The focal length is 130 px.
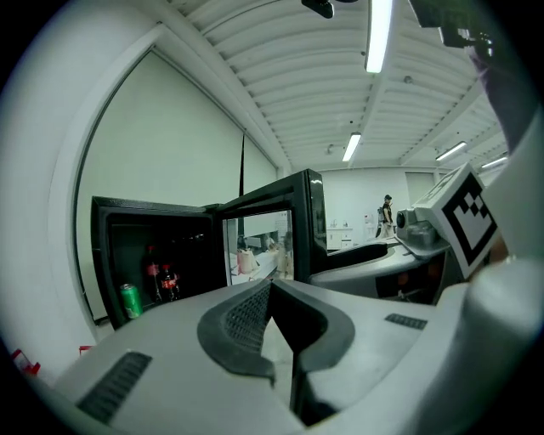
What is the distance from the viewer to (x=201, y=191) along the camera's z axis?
50.78 inches

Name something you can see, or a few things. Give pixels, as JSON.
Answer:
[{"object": "fridge", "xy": [127, 246]}]

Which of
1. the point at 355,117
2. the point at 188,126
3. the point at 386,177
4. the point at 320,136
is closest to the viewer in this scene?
the point at 188,126

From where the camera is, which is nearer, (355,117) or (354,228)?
(355,117)

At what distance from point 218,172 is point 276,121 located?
5.814 ft

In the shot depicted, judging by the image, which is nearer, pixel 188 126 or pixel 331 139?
pixel 188 126

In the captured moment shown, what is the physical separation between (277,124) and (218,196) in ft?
6.821

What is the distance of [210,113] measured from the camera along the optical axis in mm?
1296

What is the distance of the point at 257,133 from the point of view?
2239 millimetres

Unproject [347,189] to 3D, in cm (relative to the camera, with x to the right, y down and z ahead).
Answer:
(266.7, -94.5, 411.7)

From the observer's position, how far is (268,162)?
322.9 centimetres

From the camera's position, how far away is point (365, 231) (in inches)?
149.83

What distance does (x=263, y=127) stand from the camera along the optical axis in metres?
2.261

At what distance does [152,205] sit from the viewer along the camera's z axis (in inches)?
10.73

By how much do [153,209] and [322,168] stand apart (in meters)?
4.847

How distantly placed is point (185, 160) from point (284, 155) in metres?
3.149

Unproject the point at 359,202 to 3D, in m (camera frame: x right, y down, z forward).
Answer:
(3.046, -0.486, 3.968)

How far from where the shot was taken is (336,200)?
4.214 m
